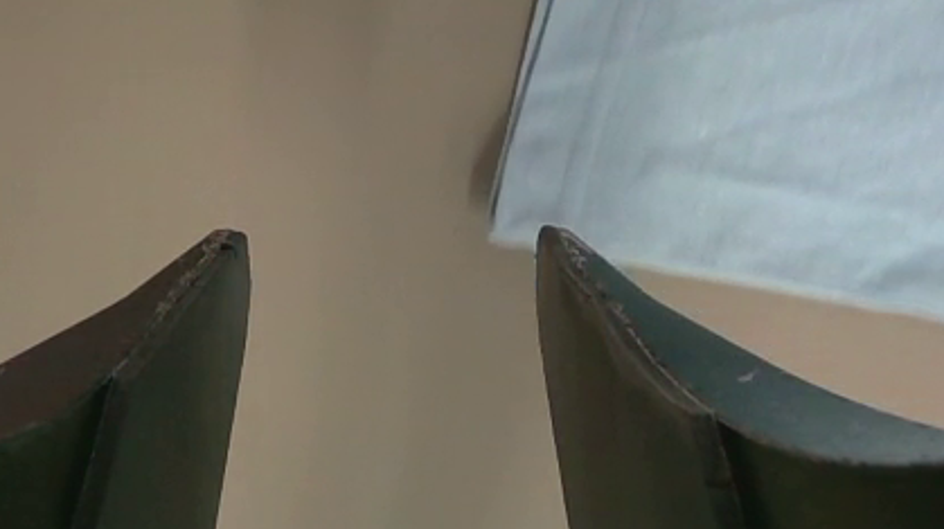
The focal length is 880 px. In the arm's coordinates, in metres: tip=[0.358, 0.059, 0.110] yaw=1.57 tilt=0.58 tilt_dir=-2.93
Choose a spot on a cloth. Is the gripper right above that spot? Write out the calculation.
Cloth: pixel (809, 66)
Going straight down, the gripper lands at: (442, 97)
Gap right in the image ≈ 0.092 m
Gap up in the image ≈ 0.012 m
Image right, in the arm's axes = (cos(yaw), sin(yaw)) = (cos(1.57), sin(1.57)) = (0.001, 1.000)
Image up, in the arm's axes = (-sin(yaw), cos(yaw)) = (-1.000, 0.001)
Move = gap right · image right + gap up · image up = 0.092 · (0.001, 1.000) + 0.012 · (-1.000, 0.001) = (-0.012, 0.092) m
Goal = tip + move = (0.358, 0.059) + (-0.012, 0.092) = (0.346, 0.151) m
Length of the move = √((-0.012)² + 0.092²) = 0.093 m
Lined up (within 0.02 m)? 0.093 ≥ 0.02, so no
